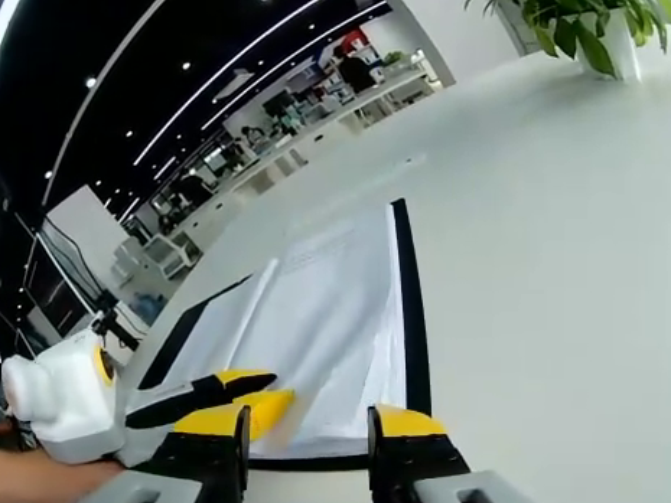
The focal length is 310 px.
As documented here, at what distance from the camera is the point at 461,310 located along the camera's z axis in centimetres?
19.8

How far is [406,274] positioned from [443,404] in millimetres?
131

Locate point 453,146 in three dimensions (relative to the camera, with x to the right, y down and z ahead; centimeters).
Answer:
(19.2, -17.0, 44.4)

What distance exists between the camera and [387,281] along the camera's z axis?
0.846 feet

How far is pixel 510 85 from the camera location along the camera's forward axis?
55.8 cm

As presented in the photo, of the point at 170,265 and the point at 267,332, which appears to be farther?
the point at 170,265

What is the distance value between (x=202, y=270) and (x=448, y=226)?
686 mm

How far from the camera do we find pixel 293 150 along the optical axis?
8.160 feet

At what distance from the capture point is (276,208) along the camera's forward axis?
0.813 m

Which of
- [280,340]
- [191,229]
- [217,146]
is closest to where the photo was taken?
[280,340]

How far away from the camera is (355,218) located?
17.10 inches

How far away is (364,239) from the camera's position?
34.8 cm

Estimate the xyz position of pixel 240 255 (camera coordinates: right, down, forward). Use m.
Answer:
(-0.211, 0.008, 0.655)

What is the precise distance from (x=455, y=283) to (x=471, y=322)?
43 mm

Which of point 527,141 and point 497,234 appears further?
point 527,141

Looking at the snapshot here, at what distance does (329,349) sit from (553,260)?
0.182m

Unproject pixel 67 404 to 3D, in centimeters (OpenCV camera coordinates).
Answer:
(-14.8, 8.3, 10.3)

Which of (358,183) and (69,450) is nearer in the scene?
(69,450)

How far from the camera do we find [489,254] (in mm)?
222

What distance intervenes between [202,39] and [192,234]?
115.36 inches

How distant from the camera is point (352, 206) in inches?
18.98

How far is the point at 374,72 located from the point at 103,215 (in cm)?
478.1

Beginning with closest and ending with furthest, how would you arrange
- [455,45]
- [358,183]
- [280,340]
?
[280,340] → [358,183] → [455,45]
